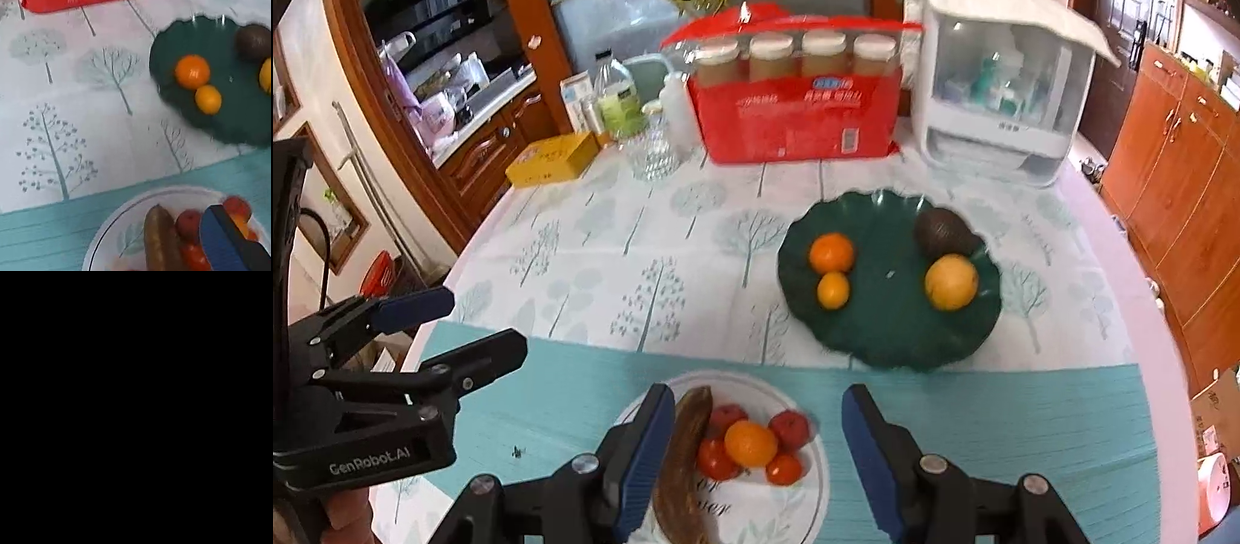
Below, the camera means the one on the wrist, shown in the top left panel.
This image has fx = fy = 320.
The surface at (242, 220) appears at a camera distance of 27 cm.
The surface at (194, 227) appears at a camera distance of 29 cm.
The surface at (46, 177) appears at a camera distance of 33 cm.
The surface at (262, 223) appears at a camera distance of 32 cm.
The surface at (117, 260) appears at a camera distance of 29 cm.
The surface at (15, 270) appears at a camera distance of 27 cm.
